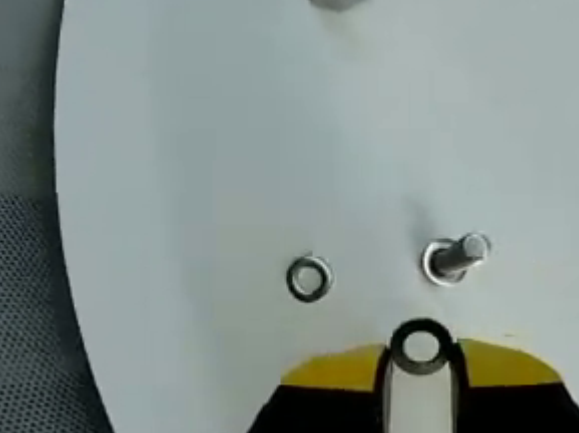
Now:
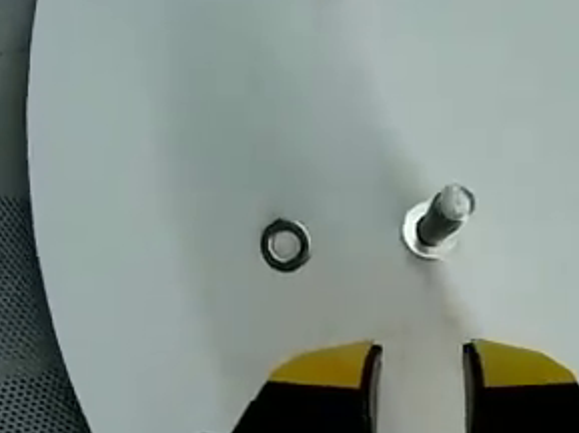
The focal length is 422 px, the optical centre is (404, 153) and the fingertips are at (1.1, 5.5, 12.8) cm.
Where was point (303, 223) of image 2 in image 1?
[324, 260]
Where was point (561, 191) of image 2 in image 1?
[565, 228]
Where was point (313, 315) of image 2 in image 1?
[333, 338]
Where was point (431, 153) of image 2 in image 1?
[445, 195]
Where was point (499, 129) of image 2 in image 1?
[508, 174]
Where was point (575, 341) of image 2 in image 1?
[571, 359]
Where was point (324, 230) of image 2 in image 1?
[344, 264]
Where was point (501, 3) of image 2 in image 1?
[508, 59]
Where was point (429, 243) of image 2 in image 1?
[444, 273]
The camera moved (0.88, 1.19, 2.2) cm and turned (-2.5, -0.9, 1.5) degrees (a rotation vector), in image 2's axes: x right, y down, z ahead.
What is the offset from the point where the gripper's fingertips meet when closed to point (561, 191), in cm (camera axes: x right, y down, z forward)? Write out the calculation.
In image 1: (565, 228)
Lens distortion: too large to triangulate
Depth by eye ≈ 16.0 cm
Right of the camera ≈ 6.3 cm
Down from the camera ≈ 1.5 cm
From the fingertips = (right, down, depth) - fingertips = (6.3, 1.5, 16.0) - (1.1, 5.5, 12.8) = (5.2, -4.0, 3.2) cm
Is that point where the fingertips would close? no
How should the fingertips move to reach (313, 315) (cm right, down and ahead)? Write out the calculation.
In image 1: (333, 338)
Lens distortion: noticeable, but triangulation still works here
Corrected for the turn = (333, 338) rotated by (2.5, 0.9, -1.5) degrees = (346, 318)
Disparity in x = 346 - 313 = 33 px
Pixels from centre = 346 - 404 = -58 px
Depth = (focal length × move right - pixels from centre × move ahead) / disparity = (422 × 0.88 - (-58) × 2.2) / 33 = (371.36 - (-127.6)) / 33 = 498.96 / 33 = 15.1 cm
Right of the camera ≈ -3.5 cm
Down from the camera ≈ 6.2 cm
From the fingertips = (right, down, depth) - fingertips = (-3.5, 6.2, 15.1) - (1.1, 5.5, 12.8) = (-4.6, 0.7, 2.3) cm
Is that point where the fingertips would close? no
